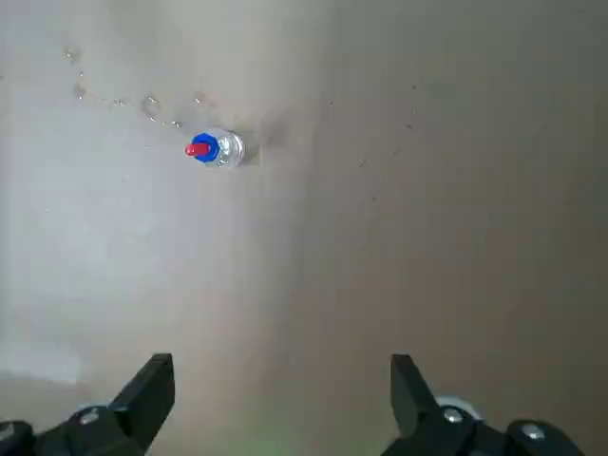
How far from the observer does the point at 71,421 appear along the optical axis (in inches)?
3.79

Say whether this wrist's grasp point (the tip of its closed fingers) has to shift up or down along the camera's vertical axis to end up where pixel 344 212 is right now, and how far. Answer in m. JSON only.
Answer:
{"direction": "up", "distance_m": 0.081}

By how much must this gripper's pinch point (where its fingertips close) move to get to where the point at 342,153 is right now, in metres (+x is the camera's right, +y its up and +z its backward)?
(0.064, 0.169, -0.398)

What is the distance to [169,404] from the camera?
135mm

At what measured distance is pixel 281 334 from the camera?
0.612 metres

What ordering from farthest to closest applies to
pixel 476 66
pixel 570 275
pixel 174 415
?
pixel 174 415
pixel 570 275
pixel 476 66

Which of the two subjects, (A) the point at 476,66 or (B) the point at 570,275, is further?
(B) the point at 570,275

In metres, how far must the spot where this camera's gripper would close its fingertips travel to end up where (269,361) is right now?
0.499

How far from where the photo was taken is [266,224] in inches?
22.93

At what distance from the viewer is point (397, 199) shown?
0.558 metres

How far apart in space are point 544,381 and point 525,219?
10.57 inches

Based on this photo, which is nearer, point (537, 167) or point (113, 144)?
point (537, 167)

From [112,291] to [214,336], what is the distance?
19.1 centimetres

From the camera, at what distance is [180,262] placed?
1.987ft

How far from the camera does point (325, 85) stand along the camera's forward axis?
1.767 feet

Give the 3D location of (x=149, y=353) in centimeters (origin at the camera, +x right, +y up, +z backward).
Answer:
(-27.2, -21.7, -63.9)

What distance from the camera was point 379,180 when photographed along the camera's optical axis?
55.6cm

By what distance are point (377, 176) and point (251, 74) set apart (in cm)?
24.2

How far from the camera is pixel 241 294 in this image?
60.6 centimetres

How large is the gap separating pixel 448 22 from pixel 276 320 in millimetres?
515

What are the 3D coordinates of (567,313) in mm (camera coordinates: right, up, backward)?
(407, -131, -566)

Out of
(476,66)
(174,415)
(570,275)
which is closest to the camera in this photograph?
(476,66)

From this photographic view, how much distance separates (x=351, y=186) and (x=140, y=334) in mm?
440

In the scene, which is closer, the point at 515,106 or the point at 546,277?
the point at 515,106

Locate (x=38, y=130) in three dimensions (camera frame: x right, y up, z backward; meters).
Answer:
(-0.430, 0.160, -0.587)

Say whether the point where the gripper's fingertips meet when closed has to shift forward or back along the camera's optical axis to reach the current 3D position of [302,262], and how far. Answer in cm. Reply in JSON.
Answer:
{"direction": "forward", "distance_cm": 43.3}

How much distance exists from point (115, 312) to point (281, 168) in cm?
38.0
